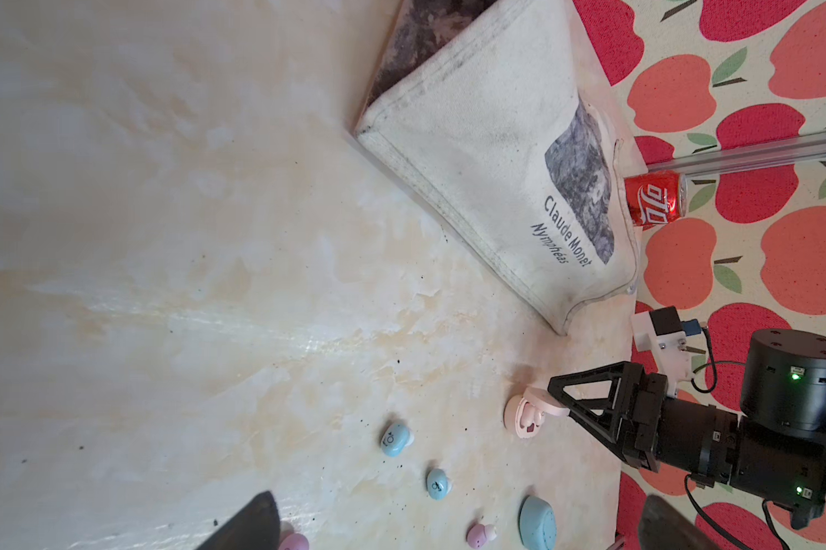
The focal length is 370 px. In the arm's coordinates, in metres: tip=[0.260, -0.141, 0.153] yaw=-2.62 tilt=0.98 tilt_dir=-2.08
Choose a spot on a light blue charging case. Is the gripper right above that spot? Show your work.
Light blue charging case: pixel (537, 528)
Going straight down, the gripper lands at: (231, 405)
Error right in the picture ≈ 0.280 m
Error up in the picture ≈ -0.183 m
Picture right, in the arm's axes = (cos(yaw), sin(yaw)) = (cos(-2.62), sin(-2.62)) = (-0.867, -0.498)
Picture up, in the arm's axes = (-sin(yaw), cos(yaw)) = (0.498, -0.867)
Move = error right × picture right + error up × picture up = 0.280 × (-0.867, -0.498) + (-0.183) × (0.498, -0.867) = (-0.334, 0.019) m
Target = tip + move = (0.260, -0.141) + (-0.334, 0.019) = (-0.074, -0.122) m
Length of the move = √((-0.334)² + 0.019²) = 0.335 m
Lined up (within 0.02 m)? 0.335 ≥ 0.02, so no
